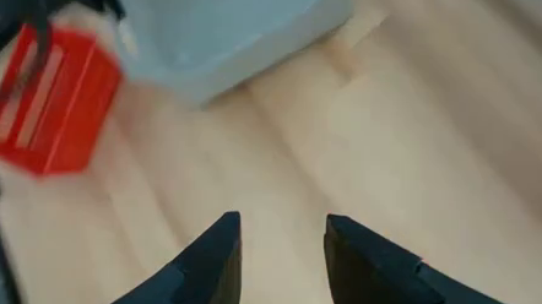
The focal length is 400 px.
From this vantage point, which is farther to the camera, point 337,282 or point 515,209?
point 515,209

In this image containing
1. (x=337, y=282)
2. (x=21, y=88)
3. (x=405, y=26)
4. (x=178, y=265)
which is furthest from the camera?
(x=21, y=88)

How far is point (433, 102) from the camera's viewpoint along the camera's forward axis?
323 mm

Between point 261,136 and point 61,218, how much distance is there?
0.243 meters

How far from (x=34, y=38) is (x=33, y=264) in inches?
9.86

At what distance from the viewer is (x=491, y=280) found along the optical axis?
0.287 meters

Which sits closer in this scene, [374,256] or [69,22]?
[374,256]

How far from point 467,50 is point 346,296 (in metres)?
0.293

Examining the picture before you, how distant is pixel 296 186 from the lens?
1.131 ft

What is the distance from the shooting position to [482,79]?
0.315 metres

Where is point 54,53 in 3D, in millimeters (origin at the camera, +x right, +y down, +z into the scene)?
(-250, -114, 445)

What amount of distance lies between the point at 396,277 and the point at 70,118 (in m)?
0.378

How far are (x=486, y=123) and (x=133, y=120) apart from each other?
327mm

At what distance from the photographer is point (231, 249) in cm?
8.1

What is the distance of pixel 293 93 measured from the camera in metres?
0.363

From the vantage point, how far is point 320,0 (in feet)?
1.044

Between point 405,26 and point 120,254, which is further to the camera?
point 120,254

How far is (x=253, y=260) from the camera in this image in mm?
344

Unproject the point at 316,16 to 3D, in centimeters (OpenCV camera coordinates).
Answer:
(3.8, -11.3, 33.6)

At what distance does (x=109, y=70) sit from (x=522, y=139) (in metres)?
0.376

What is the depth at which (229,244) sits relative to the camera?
83 mm

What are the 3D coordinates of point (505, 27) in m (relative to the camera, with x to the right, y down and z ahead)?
(0.181, -0.096, 0.317)

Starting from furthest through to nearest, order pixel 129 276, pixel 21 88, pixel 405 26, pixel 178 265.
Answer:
pixel 21 88
pixel 129 276
pixel 405 26
pixel 178 265
